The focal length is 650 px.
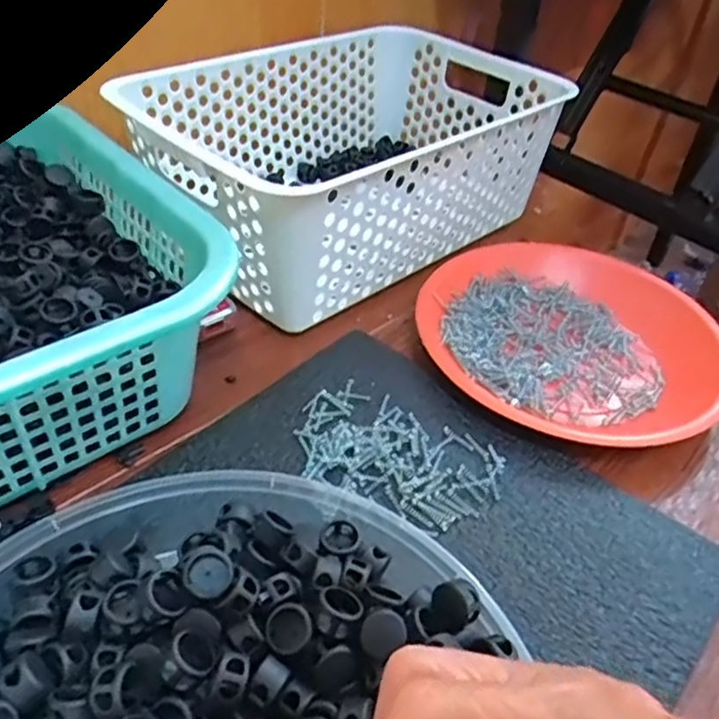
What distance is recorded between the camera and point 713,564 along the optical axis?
0.307 m

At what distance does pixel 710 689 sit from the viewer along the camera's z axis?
0.914ft

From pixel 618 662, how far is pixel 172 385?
0.243 meters

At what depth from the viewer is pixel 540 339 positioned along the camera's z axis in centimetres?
42.8

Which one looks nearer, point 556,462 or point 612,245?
point 556,462

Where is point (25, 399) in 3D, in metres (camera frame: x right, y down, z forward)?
(-0.138, 0.016, 0.270)

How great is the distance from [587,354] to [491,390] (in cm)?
8.2

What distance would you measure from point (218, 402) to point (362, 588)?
0.167 m

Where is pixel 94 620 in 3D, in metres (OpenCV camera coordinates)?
(-0.093, 0.092, 0.229)

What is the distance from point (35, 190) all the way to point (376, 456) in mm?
277

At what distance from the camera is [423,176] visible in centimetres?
40.6

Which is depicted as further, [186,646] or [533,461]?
[533,461]

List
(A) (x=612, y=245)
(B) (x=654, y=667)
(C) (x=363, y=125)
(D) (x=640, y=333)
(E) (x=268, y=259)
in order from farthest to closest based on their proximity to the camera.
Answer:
(A) (x=612, y=245) → (C) (x=363, y=125) → (D) (x=640, y=333) → (E) (x=268, y=259) → (B) (x=654, y=667)

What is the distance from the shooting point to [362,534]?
28.9 centimetres

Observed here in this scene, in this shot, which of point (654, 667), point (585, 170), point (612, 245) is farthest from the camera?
point (612, 245)

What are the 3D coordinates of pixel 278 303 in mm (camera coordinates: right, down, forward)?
(-51, -35, 408)

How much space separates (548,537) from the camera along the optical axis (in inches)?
12.46

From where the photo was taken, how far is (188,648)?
22.9 cm

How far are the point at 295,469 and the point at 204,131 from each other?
0.196 meters

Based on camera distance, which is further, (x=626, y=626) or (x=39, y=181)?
(x=39, y=181)

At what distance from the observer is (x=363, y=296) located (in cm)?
45.1

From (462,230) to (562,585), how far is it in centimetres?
28.0

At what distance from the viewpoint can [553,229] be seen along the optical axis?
1462mm
